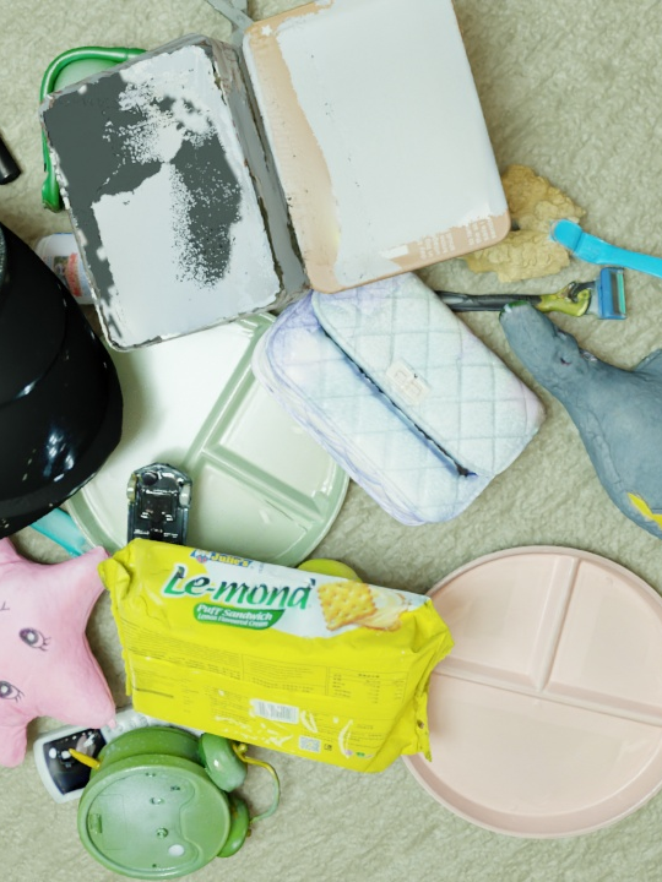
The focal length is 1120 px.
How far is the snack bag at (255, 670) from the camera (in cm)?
80.5
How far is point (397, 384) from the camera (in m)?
0.764
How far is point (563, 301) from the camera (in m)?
0.813
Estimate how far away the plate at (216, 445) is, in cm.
86.3
